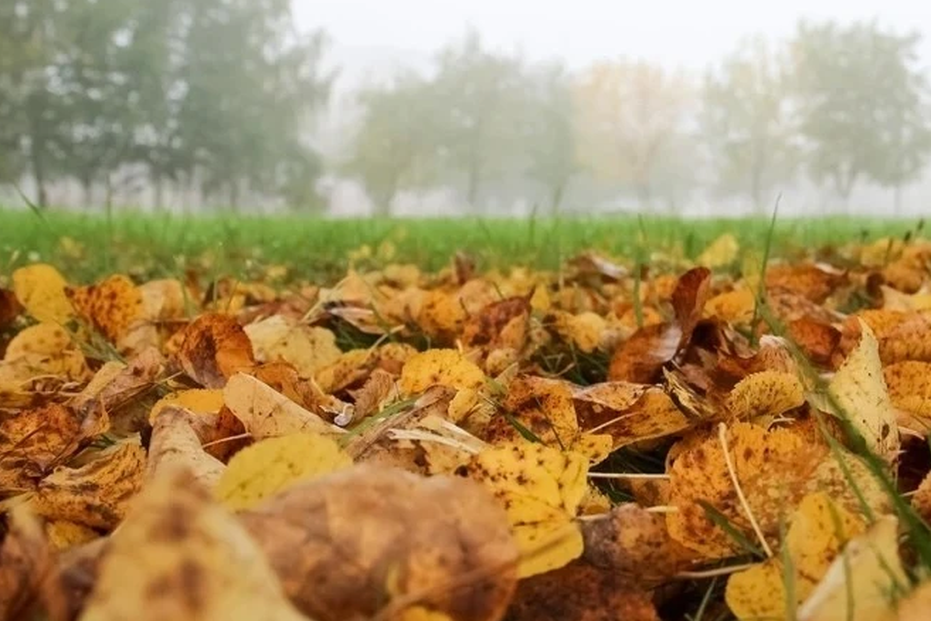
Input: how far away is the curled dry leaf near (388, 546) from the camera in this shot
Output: 315mm.
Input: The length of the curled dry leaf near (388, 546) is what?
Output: About 61mm.
